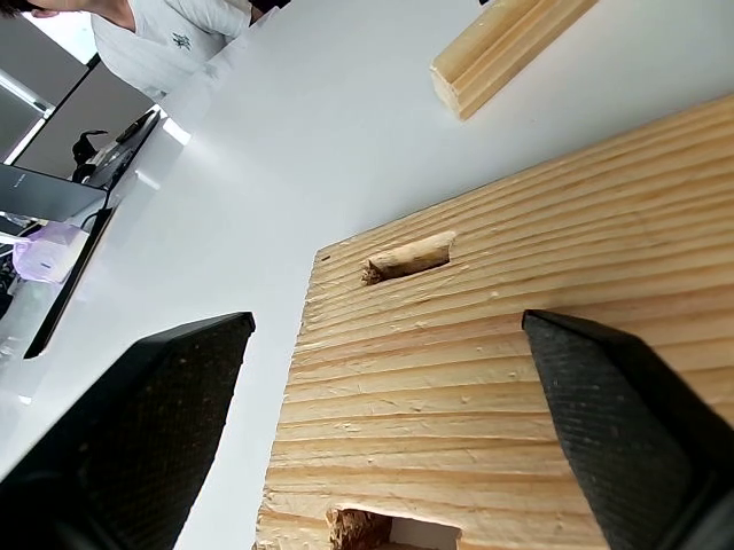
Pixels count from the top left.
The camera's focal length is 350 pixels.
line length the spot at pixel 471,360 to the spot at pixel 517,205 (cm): 6
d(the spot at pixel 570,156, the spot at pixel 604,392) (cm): 9
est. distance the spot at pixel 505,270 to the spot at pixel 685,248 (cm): 4
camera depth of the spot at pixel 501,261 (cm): 11
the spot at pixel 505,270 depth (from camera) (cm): 11
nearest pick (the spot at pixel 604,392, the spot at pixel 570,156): spot at pixel 604,392
